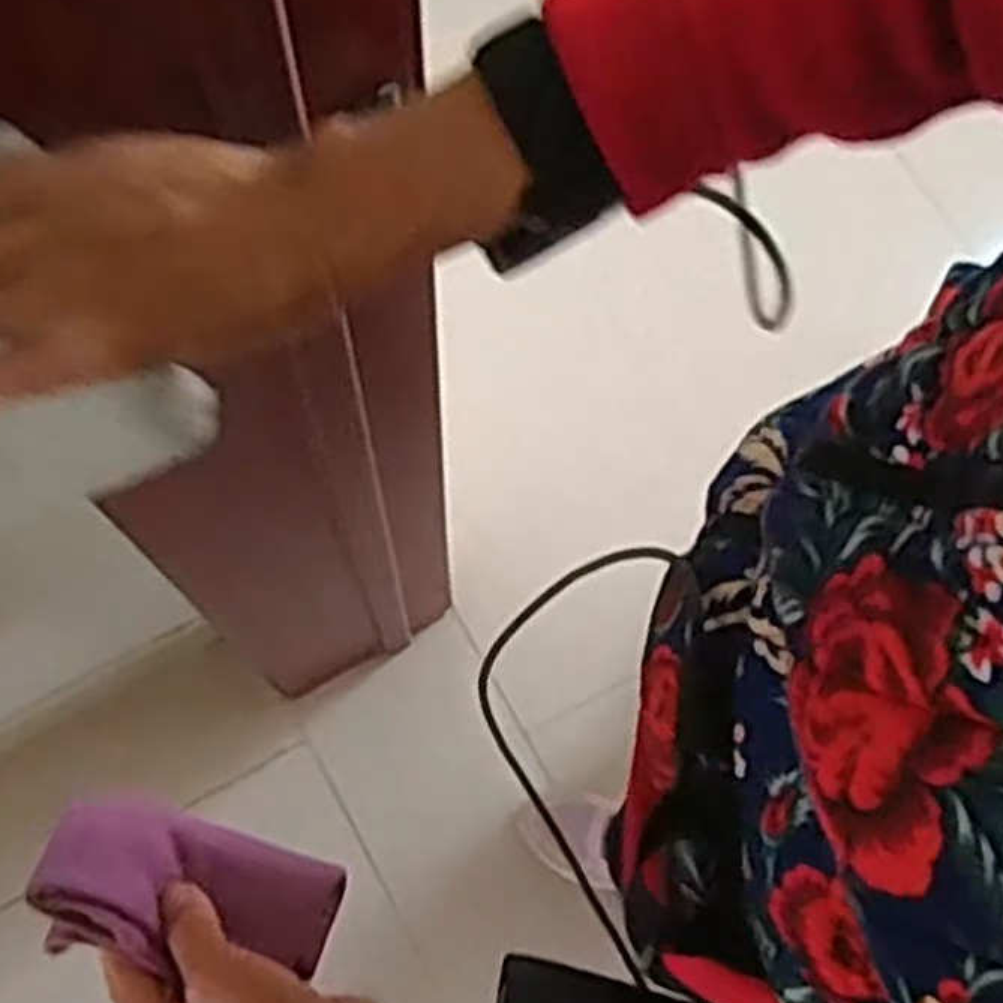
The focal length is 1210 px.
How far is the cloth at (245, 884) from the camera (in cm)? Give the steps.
Opposite edges: (38, 859), (329, 937)
Actual span ~ 12.6 cm
Span in pixels = sqrt((329 - 38)**2 + (937 - 859)**2) = 301 px
Depth = focal length * actual span / span in pixels = 1210 * 12.6 / 301 = 50.7 cm
